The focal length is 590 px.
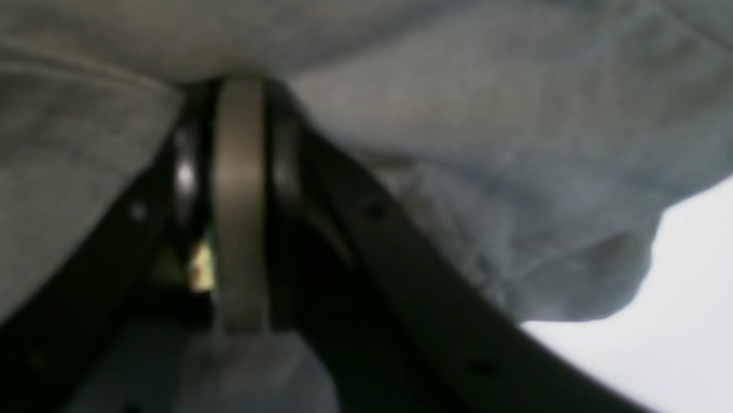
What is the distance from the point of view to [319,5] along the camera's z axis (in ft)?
0.350

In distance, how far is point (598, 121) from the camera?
0.146m

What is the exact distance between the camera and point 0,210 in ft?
0.337

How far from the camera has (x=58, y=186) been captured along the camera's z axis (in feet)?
0.345

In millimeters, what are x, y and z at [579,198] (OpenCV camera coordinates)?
(49, -2, 155)

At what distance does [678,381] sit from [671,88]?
180 millimetres

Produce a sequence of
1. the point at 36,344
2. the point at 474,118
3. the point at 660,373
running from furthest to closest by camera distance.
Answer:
the point at 660,373 > the point at 474,118 > the point at 36,344

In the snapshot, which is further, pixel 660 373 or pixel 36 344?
pixel 660 373

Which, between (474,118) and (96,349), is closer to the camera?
(96,349)

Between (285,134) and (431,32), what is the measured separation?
0.043 m

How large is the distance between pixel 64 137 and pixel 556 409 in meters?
0.091

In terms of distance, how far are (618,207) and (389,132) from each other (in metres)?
0.070

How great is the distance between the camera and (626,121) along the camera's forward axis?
0.491ft

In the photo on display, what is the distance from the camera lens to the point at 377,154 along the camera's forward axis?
0.128 metres

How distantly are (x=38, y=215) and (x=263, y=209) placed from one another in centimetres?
4.8

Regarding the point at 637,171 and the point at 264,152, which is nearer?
the point at 264,152

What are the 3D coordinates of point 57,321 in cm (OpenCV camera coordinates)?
(-3.3, 1.3, 5.9)

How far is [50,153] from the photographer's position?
10.3cm

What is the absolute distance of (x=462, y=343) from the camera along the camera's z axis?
6.5 centimetres

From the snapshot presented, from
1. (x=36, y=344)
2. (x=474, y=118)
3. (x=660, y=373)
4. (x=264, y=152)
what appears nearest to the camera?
(x=36, y=344)

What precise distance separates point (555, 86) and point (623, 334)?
138mm

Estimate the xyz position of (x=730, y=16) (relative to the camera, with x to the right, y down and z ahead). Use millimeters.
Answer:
(80, -43, 149)

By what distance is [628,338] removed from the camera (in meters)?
0.248
